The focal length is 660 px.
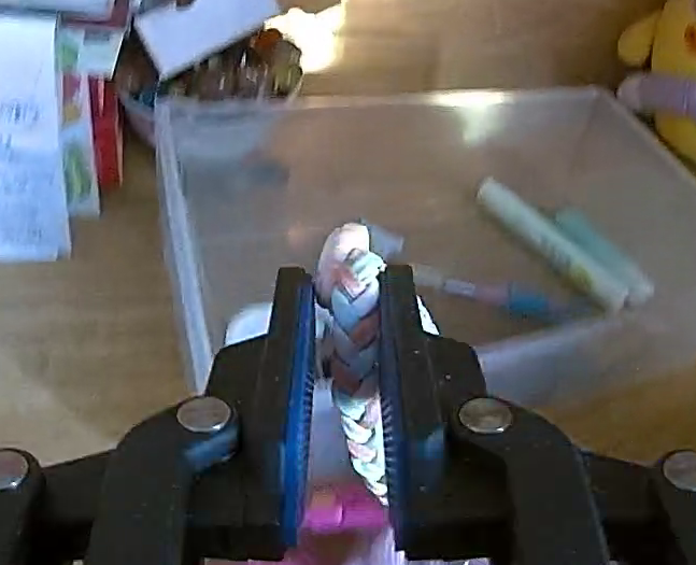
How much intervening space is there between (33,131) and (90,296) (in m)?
0.087

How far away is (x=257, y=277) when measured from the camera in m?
0.322

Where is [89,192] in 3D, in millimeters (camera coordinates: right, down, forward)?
(-136, -43, 327)

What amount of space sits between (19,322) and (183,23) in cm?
16.9

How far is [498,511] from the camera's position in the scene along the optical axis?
0.068 metres

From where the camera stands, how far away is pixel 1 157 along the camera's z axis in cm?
25.6

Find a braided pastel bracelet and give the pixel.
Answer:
(354, 352)

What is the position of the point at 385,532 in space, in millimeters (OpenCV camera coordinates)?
(13, 87, 218)

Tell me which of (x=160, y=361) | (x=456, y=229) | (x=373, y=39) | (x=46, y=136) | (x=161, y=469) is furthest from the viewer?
(x=373, y=39)

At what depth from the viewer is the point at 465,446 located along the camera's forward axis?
0.076 meters

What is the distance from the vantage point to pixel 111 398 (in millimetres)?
266

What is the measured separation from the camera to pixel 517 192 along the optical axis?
388 mm

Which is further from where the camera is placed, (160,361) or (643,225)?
(643,225)

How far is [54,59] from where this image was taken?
22.1cm

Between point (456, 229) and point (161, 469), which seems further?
point (456, 229)

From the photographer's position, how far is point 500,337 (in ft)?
1.031

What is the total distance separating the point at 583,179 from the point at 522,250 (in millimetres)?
68

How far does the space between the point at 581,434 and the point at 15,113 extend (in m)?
0.279
